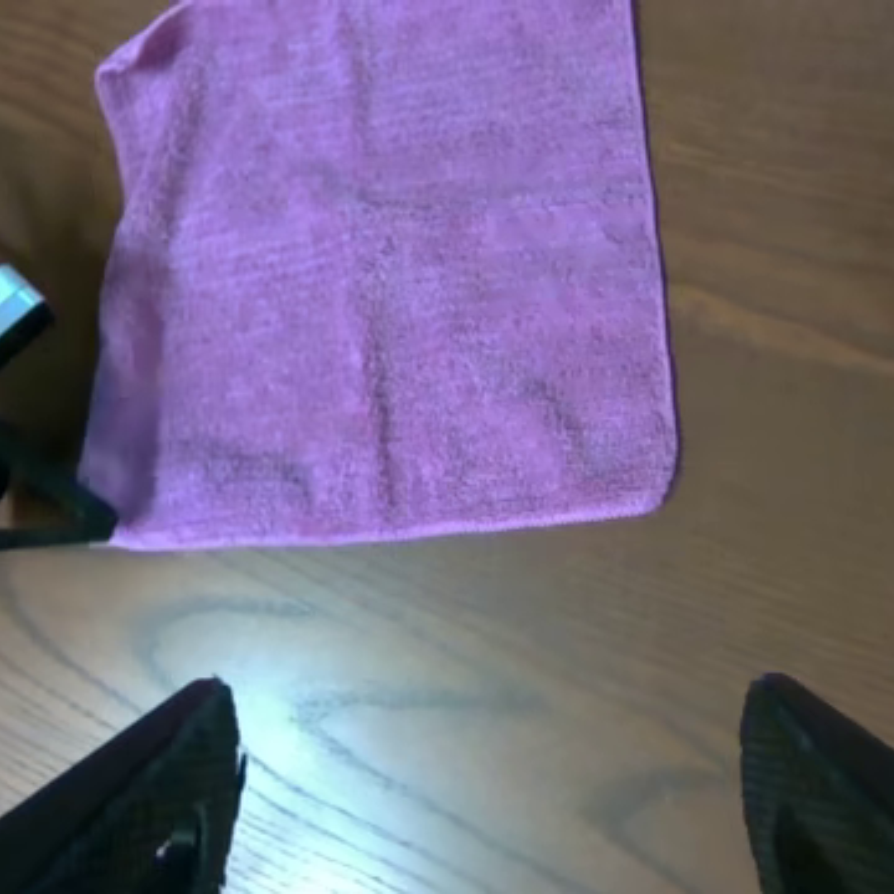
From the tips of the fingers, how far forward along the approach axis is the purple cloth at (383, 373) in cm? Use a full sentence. The approach-axis offset between the TCP and the purple cloth at (383, 373) is 29.6 cm.
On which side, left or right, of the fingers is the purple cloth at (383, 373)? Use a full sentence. In this image, the purple cloth at (383, 373) sits on the gripper's left.
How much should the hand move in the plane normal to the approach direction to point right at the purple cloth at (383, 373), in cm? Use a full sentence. The sideways and vertical offset from the gripper's axis to the purple cloth at (383, 373) is 4.8 cm to the left and 6.0 cm down.
